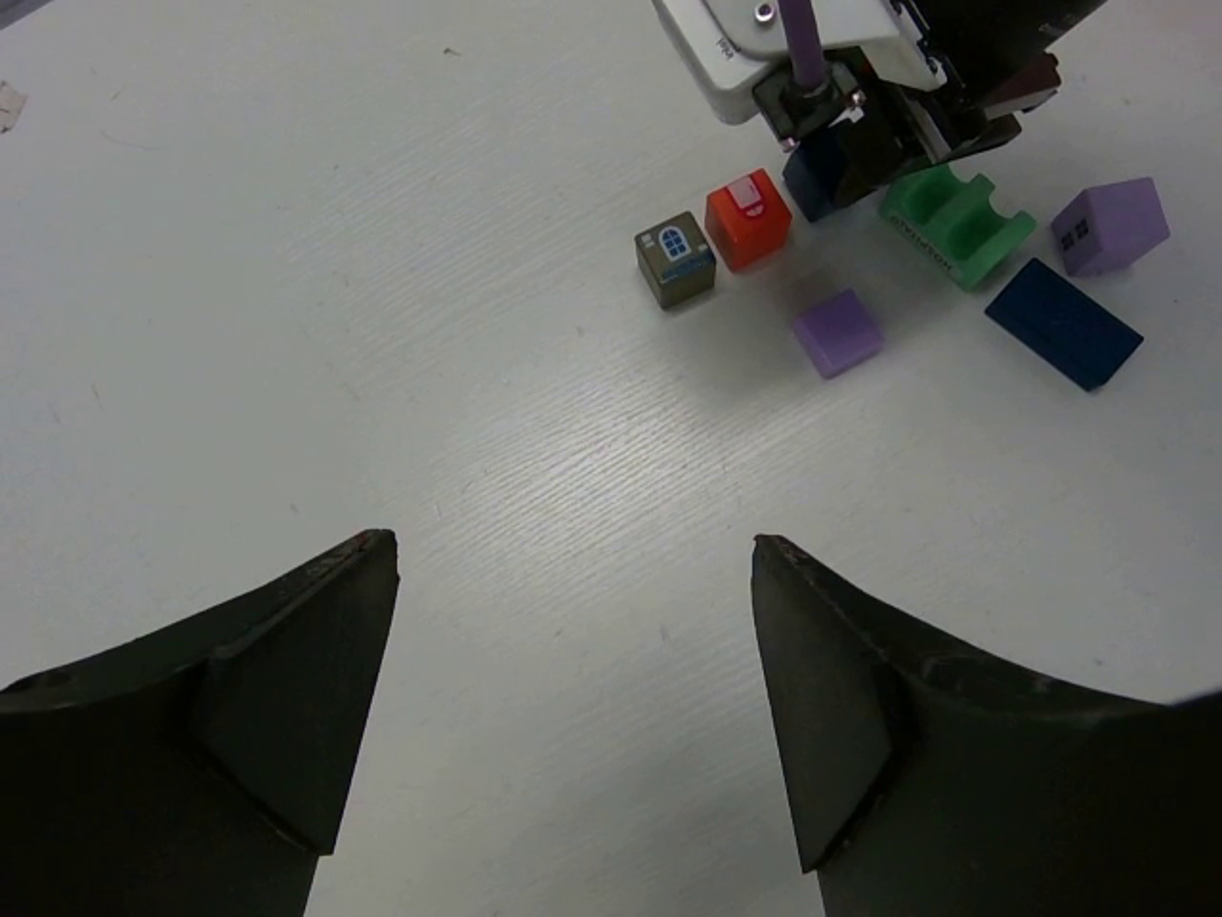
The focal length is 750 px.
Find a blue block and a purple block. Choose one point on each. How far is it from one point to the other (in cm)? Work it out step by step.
Blue block: at (1041, 306), depth ≈ 33.6 cm
Purple block: at (1114, 224), depth ≈ 32.3 cm
Gap across the image ≈ 4.2 cm
Depth gap = 33.6 - 32.3 = 1.3 cm
Total distance = √(gap across the image² + depth gap²) = √(4.2² + 1.3²) = 4.4 cm
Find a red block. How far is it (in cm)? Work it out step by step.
Pixel: (749, 218)
Opposite edges: (713, 237), (783, 201)
Size in the image = √((783 - 713)² + (237 - 201)²) = 79 px
True size ≈ 3.5 cm
Depth = focal length · true size / size in the image = 750 · 3.5 / 79 = 33.2 cm
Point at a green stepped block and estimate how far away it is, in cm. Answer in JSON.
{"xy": [948, 218], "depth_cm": 33.4}
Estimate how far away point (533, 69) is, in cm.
40.0
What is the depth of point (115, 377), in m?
0.40
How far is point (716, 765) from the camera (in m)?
0.33
